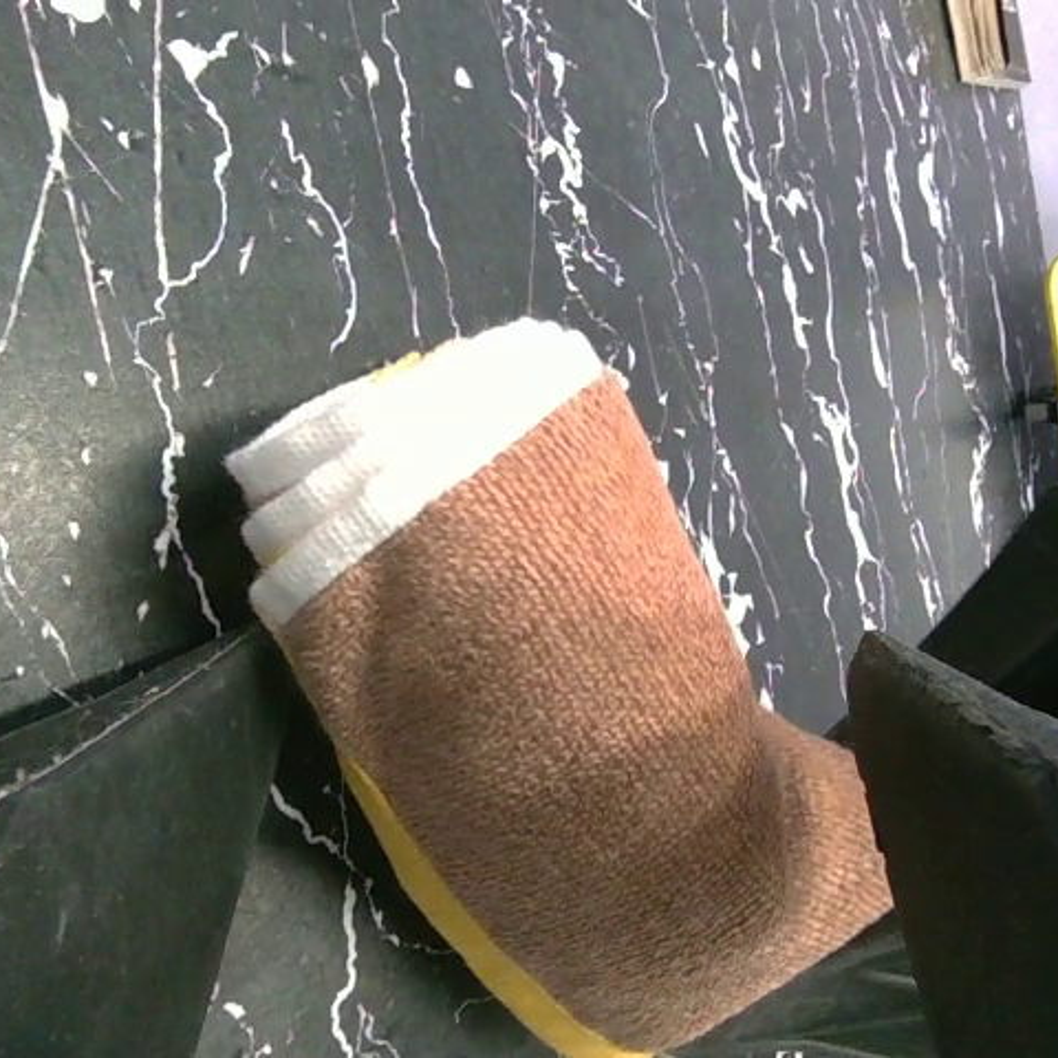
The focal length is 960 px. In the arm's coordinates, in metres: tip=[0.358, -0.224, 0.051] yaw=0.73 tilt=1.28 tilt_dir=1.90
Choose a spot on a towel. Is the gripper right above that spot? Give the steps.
Towel: at (620, 825)
Going straight down, the gripper lands at: (561, 658)
Error right in the picture ~ -0.003 m
Error up in the picture ~ -0.024 m
Picture right, in the arm's axes = (cos(yaw), sin(yaw)) = (cos(0.73), sin(0.73)) = (0.745, 0.667)
Picture up, in the arm's axes = (-sin(yaw), cos(yaw)) = (-0.667, 0.745)
Move = error right * picture right + error up * picture up = -0.003 * (0.745, 0.667) + (-0.024) * (-0.667, 0.745) = (0.014, -0.020) m
Target = tip + move = (0.358, -0.224) + (0.014, -0.020) = (0.372, -0.244) m
Length of the move = sqrt(0.014**2 + (-0.020)**2) = 0.024 m
Lined up (within 0.02 m)? 0.024 >= 0.02, so no
